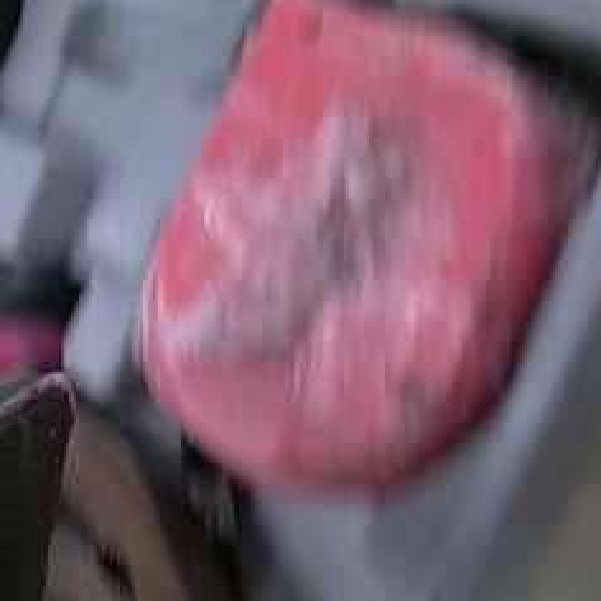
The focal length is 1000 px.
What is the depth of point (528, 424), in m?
0.10
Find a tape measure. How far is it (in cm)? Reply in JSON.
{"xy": [365, 233], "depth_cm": 10.7}
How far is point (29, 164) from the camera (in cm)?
17.4
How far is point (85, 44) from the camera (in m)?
0.18
